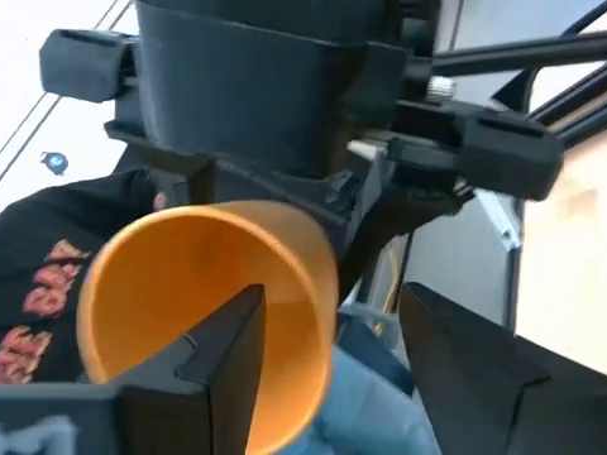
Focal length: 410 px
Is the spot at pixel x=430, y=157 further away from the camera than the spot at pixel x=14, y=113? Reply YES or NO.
NO

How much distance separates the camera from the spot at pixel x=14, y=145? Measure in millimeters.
Depth: 2452mm.

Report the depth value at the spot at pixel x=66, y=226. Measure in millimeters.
Depth: 721mm.

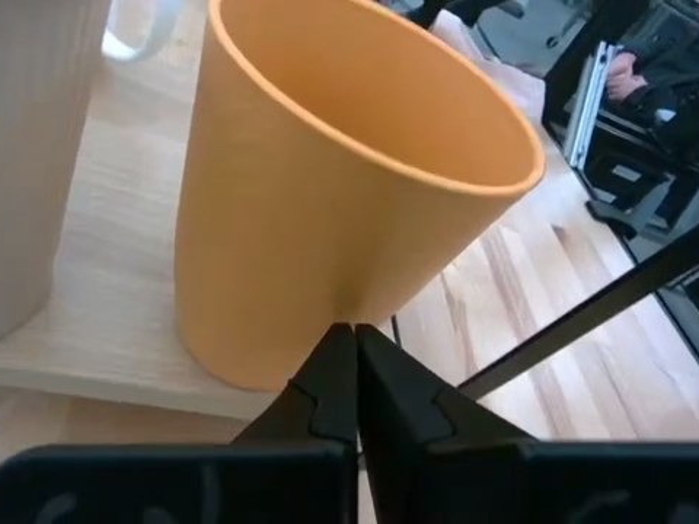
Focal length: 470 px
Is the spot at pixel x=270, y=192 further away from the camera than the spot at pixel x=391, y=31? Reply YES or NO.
NO

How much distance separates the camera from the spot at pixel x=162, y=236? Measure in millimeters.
Depth: 170mm.

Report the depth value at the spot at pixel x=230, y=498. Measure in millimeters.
Depth: 35mm.

